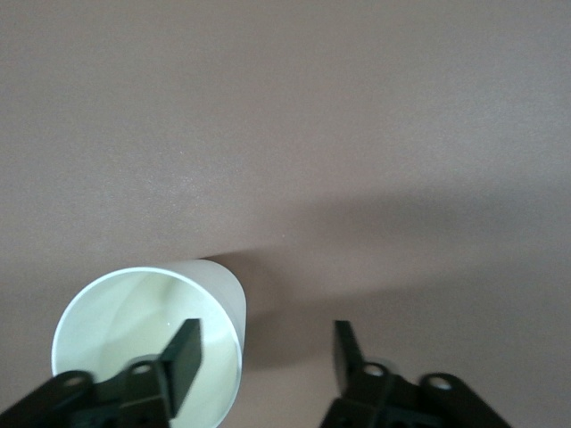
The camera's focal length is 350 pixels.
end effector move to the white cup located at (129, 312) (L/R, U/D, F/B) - left 8 centimetres, then up 1 centimetre, then forward 2 centimetres
